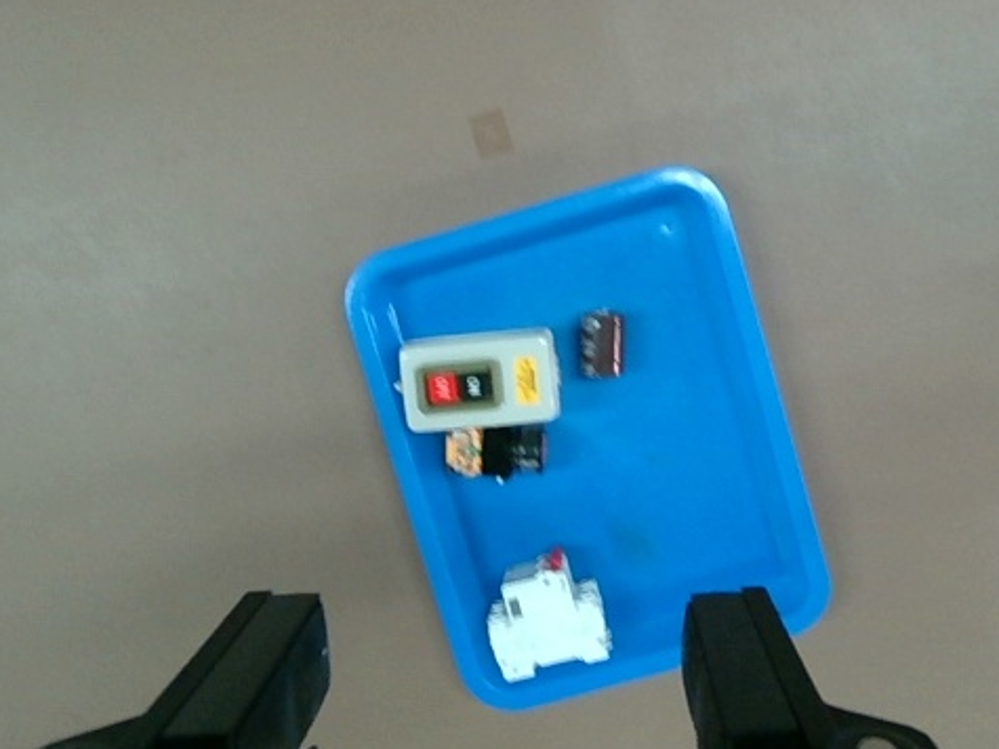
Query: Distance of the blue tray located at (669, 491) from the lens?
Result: About 57.9cm
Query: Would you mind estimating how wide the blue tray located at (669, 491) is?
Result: About 26.0cm
